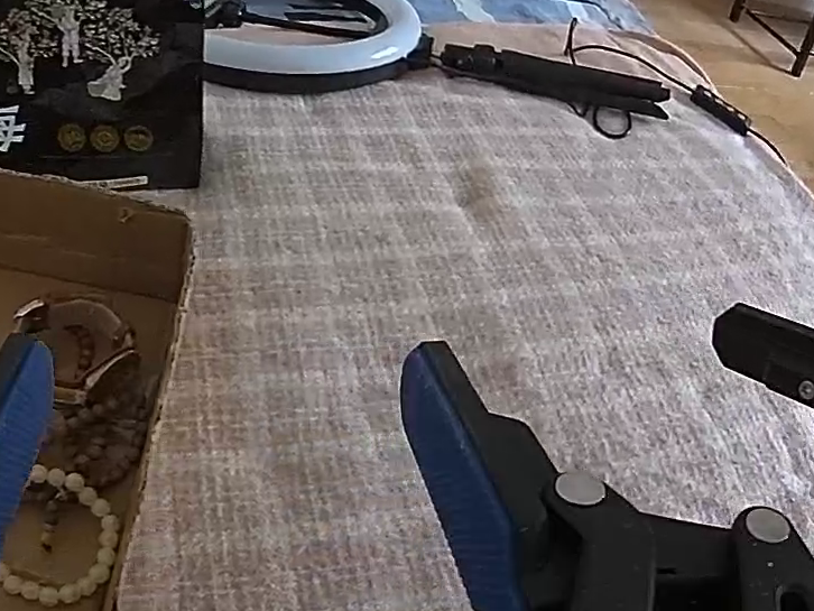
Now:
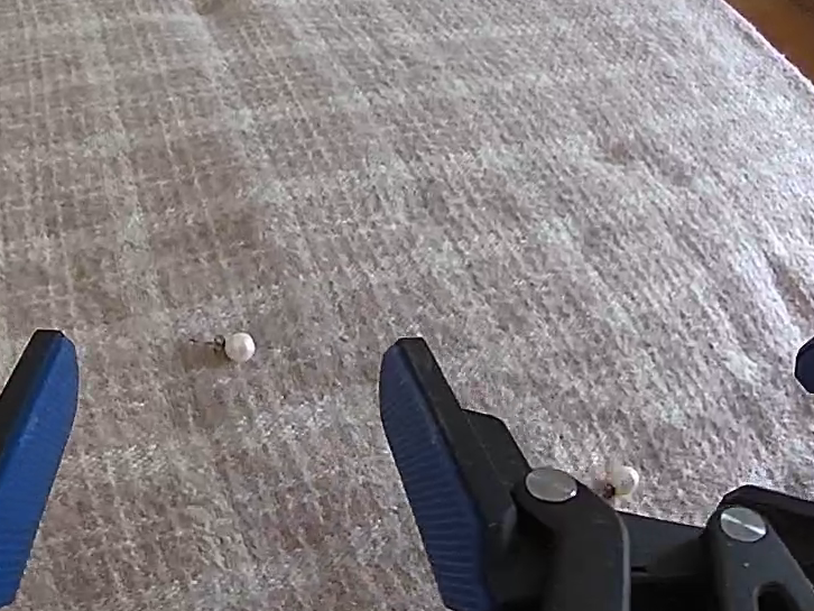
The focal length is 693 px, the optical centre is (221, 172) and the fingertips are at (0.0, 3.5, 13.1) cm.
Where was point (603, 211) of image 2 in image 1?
[717, 375]
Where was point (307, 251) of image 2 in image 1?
[545, 390]
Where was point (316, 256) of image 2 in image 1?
[550, 393]
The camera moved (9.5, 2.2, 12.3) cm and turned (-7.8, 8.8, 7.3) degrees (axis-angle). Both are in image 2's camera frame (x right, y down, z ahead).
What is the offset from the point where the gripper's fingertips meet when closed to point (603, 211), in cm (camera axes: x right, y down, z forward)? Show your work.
Same point in image 1: (717, 375)
Lens distortion: too large to triangulate
Depth ≈ 23.9 cm
Right of the camera ≈ 14.8 cm
Down from the camera ≈ 1.5 cm
From the fingertips = (right, down, depth) - fingertips = (14.8, 1.5, 23.9) - (0.0, 3.5, 13.1) = (14.8, -2.0, 10.8) cm
Would the fingertips close on that exact spot? no
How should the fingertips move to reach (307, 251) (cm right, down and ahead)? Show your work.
Same point in image 1: (545, 390)
Lens distortion: too large to triangulate
Depth ≈ 22.0 cm
Right of the camera = (x - centre x) · depth / focal length = (307 - 221) · 22.0 / 693 = 2.7 cm
Down from the camera = (y - centre y) · depth / focal length = (251 - 172) · 22.0 / 693 = 2.5 cm
From the fingertips = (right, down, depth) - fingertips = (2.7, 2.5, 22.0) - (0.0, 3.5, 13.1) = (2.7, -1.0, 8.9) cm
Would the fingertips close on that exact spot? no
